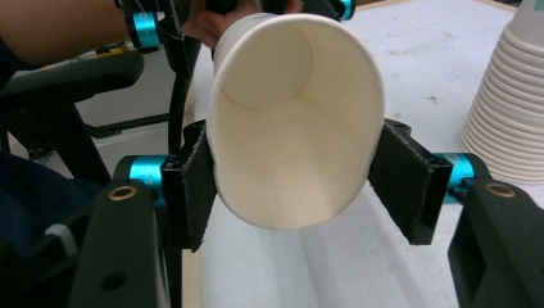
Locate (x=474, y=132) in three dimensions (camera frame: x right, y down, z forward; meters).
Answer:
(0.159, -0.016, 0.218)

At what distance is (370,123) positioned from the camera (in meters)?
0.098

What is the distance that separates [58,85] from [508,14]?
657 mm

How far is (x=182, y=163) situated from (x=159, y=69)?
2.138 metres

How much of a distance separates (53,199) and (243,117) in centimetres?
27.4

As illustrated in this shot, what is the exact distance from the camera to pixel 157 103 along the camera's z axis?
5.348 ft

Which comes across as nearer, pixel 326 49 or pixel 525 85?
pixel 326 49

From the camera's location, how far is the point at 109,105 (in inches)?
66.12

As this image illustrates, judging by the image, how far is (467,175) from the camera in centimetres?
7.7

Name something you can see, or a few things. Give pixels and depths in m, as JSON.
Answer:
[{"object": "cup", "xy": [289, 159], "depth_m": 0.130}]

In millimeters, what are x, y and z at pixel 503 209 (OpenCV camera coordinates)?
(52, 13, 62)

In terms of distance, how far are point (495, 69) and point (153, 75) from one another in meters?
2.041

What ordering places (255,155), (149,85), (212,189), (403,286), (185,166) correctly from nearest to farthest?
(185,166), (212,189), (255,155), (403,286), (149,85)

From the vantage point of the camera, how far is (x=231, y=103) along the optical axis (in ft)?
0.505

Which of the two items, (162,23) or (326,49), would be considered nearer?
(326,49)

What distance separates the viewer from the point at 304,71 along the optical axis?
143mm

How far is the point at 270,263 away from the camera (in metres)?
0.189

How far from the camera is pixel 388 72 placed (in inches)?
13.79
